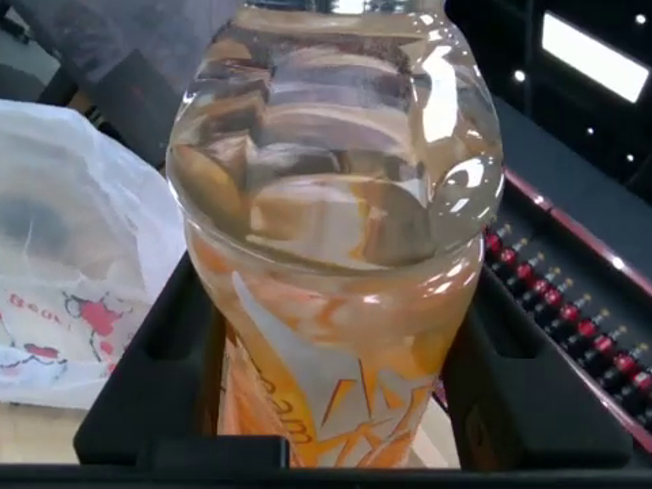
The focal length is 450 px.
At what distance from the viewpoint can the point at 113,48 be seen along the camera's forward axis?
66.5cm

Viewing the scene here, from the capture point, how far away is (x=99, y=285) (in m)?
0.488

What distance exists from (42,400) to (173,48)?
0.540m

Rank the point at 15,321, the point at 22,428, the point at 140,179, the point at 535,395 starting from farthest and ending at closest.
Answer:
the point at 140,179 > the point at 15,321 > the point at 22,428 > the point at 535,395

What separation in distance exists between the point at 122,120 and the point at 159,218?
260 mm

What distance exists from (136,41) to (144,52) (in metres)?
0.025

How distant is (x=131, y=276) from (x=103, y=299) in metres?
0.039

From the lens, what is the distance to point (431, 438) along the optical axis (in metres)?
0.462

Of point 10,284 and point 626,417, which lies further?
point 626,417

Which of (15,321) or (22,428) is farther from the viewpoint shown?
(15,321)

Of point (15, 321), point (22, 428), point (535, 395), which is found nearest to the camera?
point (535, 395)

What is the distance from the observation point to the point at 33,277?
431 mm

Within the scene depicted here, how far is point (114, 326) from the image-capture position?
46.1cm

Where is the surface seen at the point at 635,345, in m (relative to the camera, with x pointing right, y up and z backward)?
(1.081, -0.357, -1.629)

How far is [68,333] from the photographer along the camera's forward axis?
1.362ft

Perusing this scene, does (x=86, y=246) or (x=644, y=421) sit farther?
(x=644, y=421)

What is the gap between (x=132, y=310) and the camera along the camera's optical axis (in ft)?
1.586

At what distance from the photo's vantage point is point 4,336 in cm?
35.2

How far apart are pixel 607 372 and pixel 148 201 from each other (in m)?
1.666

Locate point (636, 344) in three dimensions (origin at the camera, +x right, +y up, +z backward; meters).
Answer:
(1.088, -0.353, -1.633)

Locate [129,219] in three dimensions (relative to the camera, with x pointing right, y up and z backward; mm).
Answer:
(-215, 27, -466)

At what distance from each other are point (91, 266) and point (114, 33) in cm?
40.2

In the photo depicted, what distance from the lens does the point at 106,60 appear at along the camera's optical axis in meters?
0.662
